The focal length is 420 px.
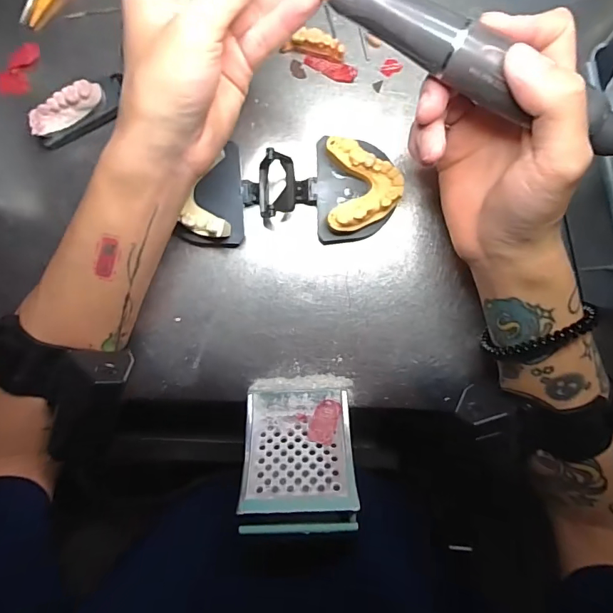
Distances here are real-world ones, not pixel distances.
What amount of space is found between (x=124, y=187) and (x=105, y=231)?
0.027 meters

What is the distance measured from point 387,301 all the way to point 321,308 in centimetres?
5.0

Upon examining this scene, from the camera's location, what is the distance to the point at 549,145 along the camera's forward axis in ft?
0.591

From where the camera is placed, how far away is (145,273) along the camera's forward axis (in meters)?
0.260

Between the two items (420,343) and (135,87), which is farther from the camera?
(420,343)

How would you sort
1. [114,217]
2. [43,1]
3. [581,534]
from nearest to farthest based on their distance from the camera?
[114,217] → [581,534] → [43,1]

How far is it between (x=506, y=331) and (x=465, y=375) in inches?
2.73

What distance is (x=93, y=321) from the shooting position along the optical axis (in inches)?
9.86

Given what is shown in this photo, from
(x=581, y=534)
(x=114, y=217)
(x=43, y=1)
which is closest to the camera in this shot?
(x=114, y=217)

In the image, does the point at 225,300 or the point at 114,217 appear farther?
the point at 225,300

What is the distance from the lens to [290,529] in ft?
0.859

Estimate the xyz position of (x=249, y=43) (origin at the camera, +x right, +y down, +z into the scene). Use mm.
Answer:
(-31, -142, 226)

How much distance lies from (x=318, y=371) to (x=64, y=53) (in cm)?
31.1

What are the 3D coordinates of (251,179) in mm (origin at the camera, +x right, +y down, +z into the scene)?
(-40, -92, 305)

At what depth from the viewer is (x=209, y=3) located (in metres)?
0.194

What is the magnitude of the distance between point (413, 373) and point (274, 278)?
0.129 metres

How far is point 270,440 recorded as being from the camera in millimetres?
298

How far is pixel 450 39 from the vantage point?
18.5cm

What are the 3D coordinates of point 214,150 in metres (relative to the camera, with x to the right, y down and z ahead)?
(-0.053, -0.091, 0.243)

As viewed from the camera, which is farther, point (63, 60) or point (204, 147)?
point (63, 60)

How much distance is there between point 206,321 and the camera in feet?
1.041

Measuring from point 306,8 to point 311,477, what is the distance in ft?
0.885

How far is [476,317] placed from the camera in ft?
1.027
